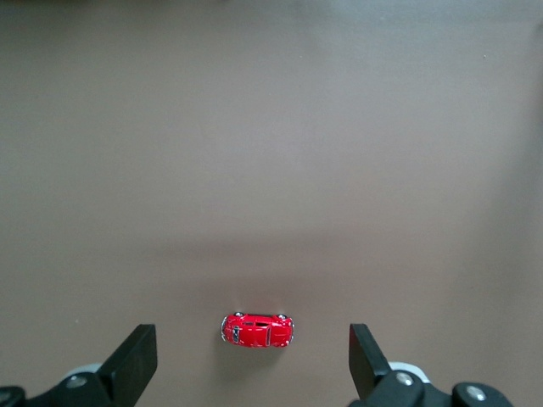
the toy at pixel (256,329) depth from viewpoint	0.500 m
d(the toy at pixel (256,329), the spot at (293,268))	0.109 m
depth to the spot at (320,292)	0.534 m
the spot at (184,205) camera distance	0.510 m
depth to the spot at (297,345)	0.540 m
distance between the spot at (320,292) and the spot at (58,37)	0.556 m
